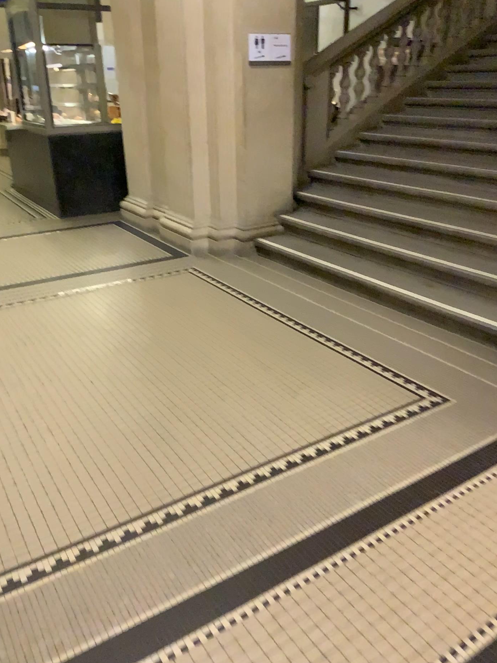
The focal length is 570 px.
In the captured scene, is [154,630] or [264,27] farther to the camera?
[264,27]

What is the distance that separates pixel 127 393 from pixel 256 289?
1.74 meters

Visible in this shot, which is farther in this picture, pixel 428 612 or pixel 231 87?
pixel 231 87

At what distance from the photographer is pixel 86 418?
2734 millimetres

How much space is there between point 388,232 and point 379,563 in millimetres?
3273

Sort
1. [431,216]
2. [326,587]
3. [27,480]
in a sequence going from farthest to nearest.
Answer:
[431,216] > [27,480] > [326,587]

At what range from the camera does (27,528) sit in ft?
6.72

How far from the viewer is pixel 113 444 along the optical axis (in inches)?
99.4

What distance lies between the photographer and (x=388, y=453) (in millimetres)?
2457

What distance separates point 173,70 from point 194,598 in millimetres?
4428

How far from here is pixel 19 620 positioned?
170cm

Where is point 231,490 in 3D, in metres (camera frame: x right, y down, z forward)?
(-0.06, 0.62, 2.24)

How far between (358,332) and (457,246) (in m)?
1.25

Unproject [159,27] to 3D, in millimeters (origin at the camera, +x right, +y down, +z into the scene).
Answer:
(-775, -2638, 4931)

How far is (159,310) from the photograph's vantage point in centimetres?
402

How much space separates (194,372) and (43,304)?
1.58 m

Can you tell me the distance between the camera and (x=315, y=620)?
1.70m

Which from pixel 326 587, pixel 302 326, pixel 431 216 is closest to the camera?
pixel 326 587

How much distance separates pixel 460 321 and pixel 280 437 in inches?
66.2

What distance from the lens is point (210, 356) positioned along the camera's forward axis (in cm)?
336

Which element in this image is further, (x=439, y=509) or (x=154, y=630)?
(x=439, y=509)

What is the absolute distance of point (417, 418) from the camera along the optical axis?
2.71m

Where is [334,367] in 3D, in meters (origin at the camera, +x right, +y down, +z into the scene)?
(0.48, 0.20, 3.22)
